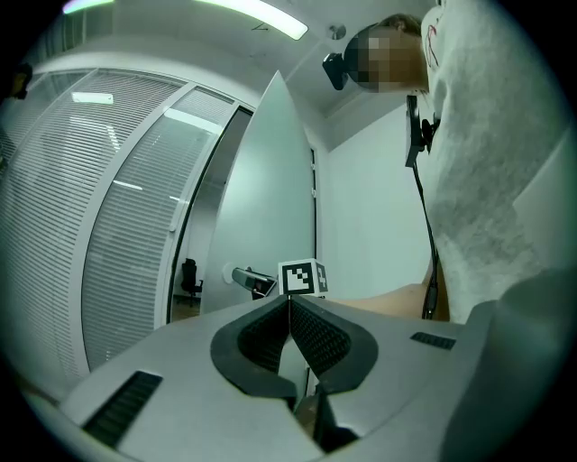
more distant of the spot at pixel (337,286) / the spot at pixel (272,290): The spot at pixel (337,286).
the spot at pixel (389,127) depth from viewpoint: 92 cm.
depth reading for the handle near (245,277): 26 cm.
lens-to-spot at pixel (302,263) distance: 23 cm.
